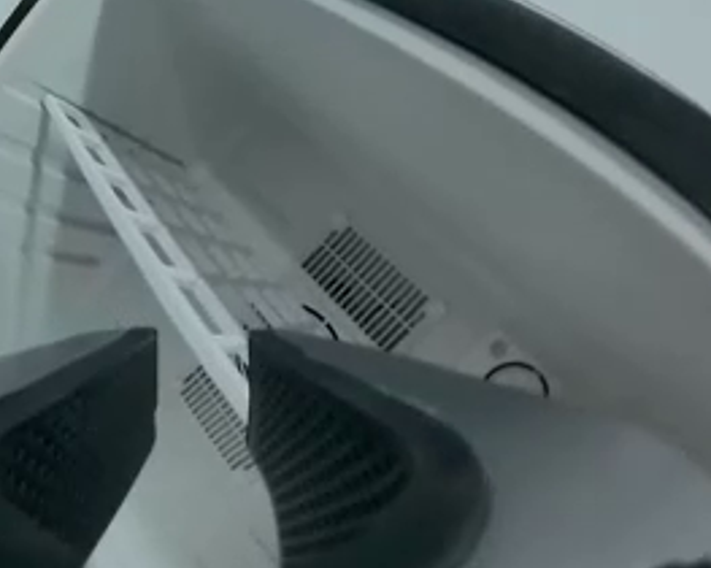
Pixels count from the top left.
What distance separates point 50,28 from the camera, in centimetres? Around 14.2 centimetres
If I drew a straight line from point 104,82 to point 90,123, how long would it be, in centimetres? Around 2.8 centimetres
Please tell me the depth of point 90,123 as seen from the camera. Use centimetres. Around 19.7 centimetres
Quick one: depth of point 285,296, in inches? Around 11.8 inches
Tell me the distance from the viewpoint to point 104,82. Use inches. Around 7.7 inches
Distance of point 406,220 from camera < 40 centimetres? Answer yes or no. Yes
